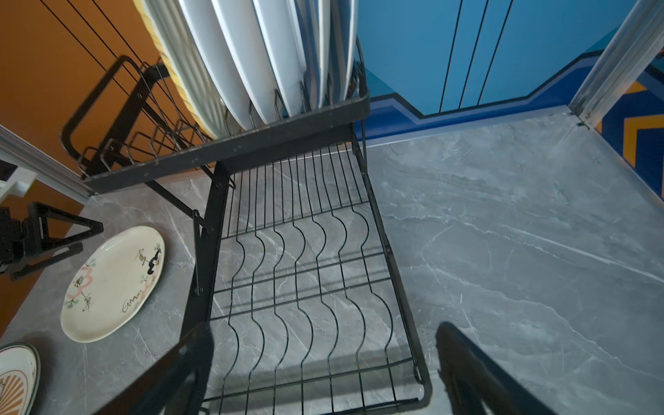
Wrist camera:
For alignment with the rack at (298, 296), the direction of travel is left.
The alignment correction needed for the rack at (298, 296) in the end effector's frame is 4.3cm left and 19.6cm down.
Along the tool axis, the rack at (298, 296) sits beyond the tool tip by 20.2cm.
